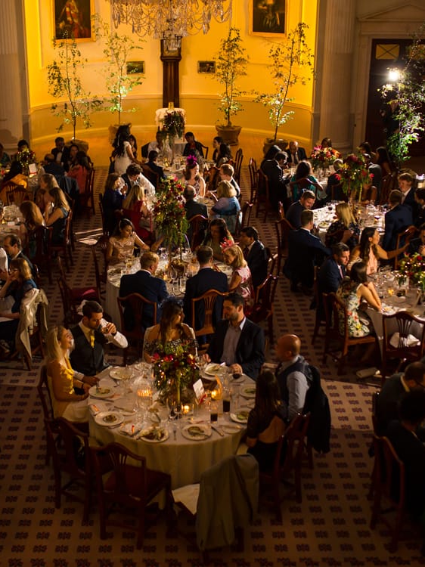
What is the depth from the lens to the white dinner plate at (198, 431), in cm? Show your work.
Edges: (181, 431), (212, 431)
True span parallel to the image plane ≈ 23.3 cm
Span in pixels = 212 - 181 = 31 px
Focal length ≈ 830 px
Distance from the camera = focal length * true span / span in pixels = 830 * 23.3 / 31 = 623.8 cm
